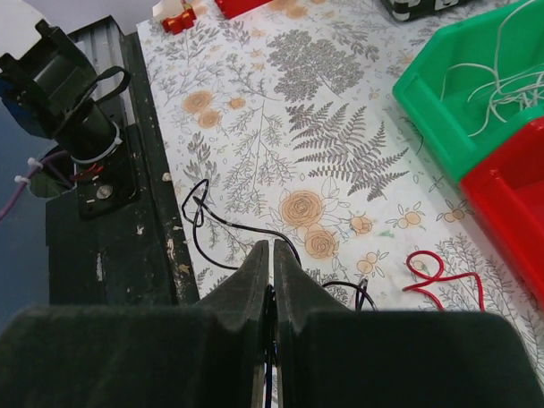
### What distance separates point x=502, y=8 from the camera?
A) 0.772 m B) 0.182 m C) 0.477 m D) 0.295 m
D

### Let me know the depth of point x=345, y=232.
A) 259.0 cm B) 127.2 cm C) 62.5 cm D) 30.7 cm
D

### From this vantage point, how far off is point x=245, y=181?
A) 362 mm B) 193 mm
A

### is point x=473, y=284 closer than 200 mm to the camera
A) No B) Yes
A

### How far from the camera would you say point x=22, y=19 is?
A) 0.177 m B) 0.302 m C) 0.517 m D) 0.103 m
B

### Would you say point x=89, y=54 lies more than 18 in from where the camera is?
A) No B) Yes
B

